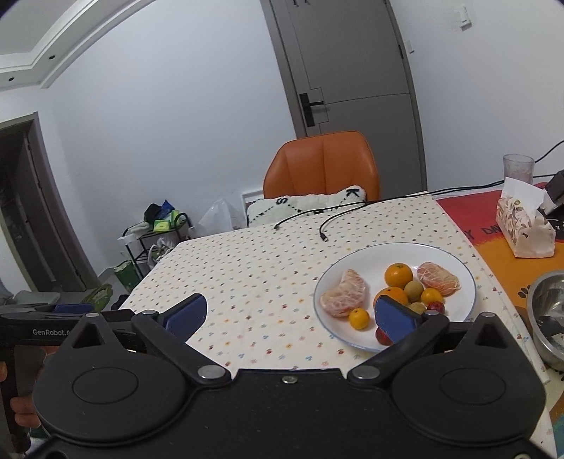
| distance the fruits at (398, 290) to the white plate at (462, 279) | 0.09 meters. |
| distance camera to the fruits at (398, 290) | 0.29 meters. |
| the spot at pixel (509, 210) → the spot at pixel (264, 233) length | 0.54 meters. |
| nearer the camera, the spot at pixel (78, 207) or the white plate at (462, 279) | The white plate at (462, 279). |
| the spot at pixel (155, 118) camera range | 1.71 meters. |
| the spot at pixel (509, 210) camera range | 0.35 meters. |
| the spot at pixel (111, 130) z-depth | 1.76 meters. |
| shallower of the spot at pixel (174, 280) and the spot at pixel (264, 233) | The spot at pixel (174, 280). |
